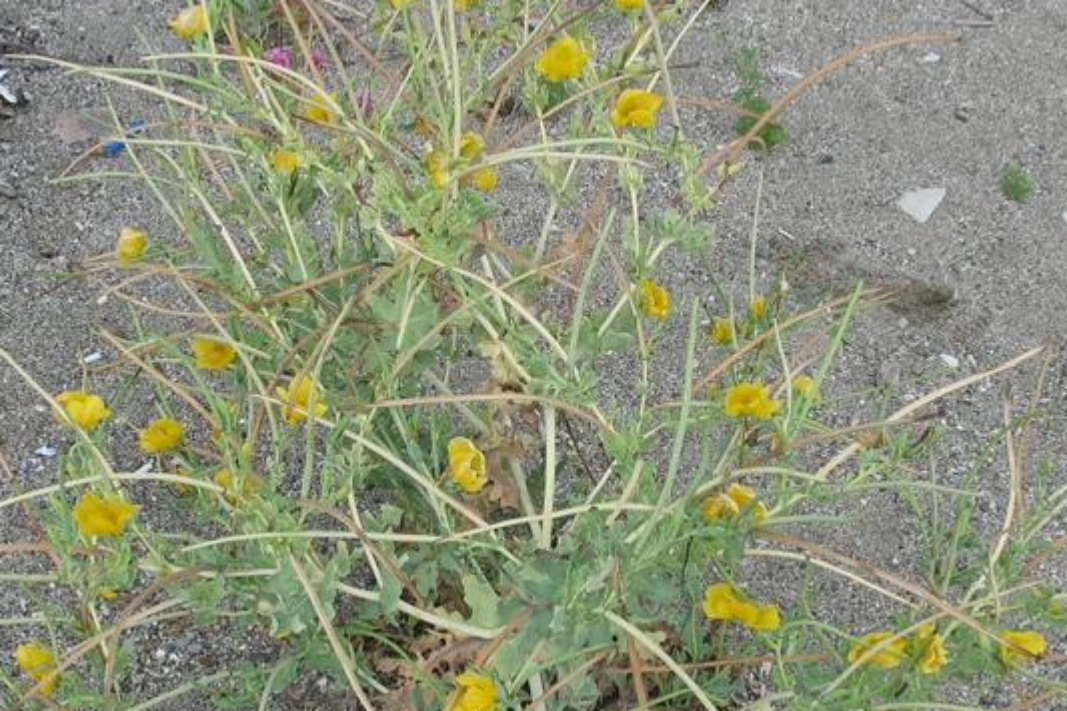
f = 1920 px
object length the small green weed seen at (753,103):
0.11 m
